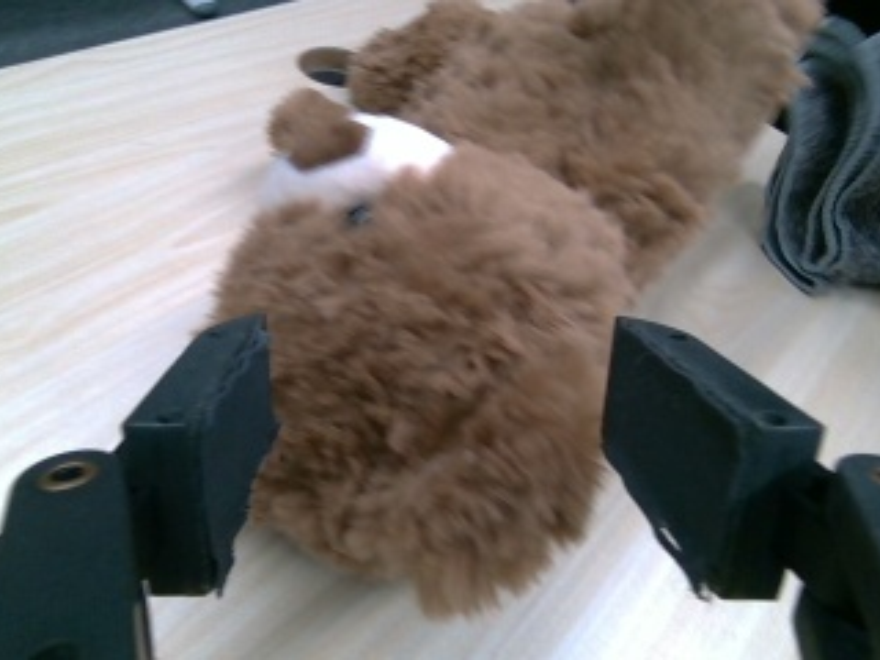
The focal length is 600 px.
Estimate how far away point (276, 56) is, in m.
0.387
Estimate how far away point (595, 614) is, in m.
0.203
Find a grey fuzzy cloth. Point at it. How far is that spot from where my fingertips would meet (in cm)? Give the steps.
Where the fingertips would meet: pixel (438, 369), depth ≈ 11.4 cm
Grey fuzzy cloth: pixel (867, 199), depth ≈ 31.7 cm
Ahead = object depth - fingertip depth = 31.7 - 11.4 = 20.3 cm
Right of the fingertips ≈ 24.8 cm
Down from the fingertips ≈ -7.8 cm
Straight-line distance = √(ahead² + right² + down²) = √(20.3² + 24.8² + (-7.8)²) = 33.0 cm
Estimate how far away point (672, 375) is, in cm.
8.3
